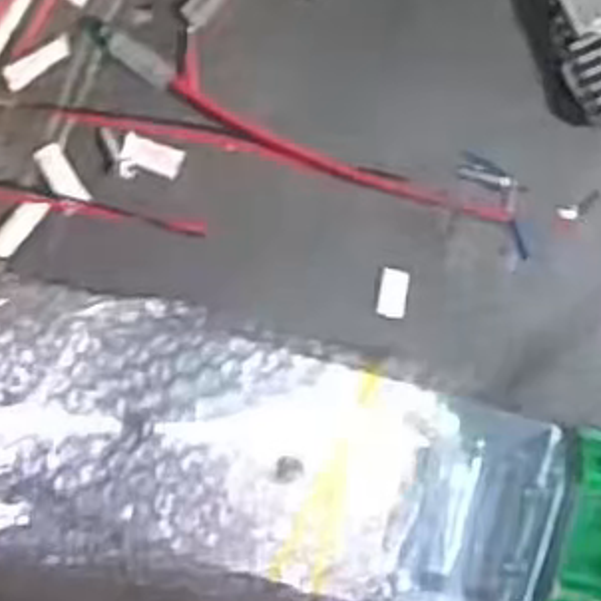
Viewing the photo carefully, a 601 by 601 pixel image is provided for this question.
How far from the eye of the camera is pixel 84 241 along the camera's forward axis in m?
0.358

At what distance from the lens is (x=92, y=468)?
1.117 feet

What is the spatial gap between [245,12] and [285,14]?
0.011 m

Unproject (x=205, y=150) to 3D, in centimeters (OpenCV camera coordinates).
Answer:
(-2.6, -4.1, 36.0)

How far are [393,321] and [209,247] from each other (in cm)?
5.4

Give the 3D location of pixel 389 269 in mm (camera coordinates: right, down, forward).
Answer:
(24, -8, 366)

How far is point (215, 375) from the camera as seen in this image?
0.340 metres

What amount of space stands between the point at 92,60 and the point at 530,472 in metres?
0.159

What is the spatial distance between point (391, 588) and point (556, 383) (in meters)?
0.078

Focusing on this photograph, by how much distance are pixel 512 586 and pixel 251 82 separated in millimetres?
149

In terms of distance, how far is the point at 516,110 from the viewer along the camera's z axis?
1.212ft

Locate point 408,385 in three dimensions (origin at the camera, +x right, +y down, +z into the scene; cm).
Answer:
(2.8, 2.2, 34.0)

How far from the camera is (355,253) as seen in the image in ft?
1.197

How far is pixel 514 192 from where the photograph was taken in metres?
0.369

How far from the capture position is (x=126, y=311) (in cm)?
34.4

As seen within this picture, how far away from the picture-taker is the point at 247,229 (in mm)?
362

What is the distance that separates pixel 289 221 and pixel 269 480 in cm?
7.1

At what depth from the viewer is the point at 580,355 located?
37.2 centimetres
